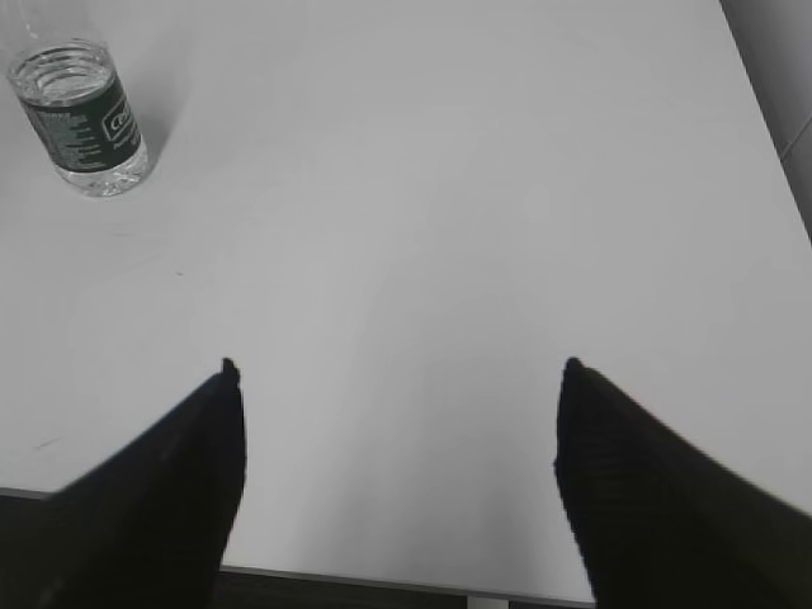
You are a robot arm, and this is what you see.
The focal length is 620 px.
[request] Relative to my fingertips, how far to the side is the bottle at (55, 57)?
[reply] Left: 18.8 centimeters
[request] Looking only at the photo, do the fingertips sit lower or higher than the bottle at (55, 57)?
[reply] Lower
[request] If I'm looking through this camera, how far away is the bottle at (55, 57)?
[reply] 34.9 centimeters
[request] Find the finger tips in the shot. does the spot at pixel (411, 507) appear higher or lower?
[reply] Lower
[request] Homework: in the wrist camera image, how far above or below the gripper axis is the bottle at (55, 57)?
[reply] Up: 4.2 centimeters
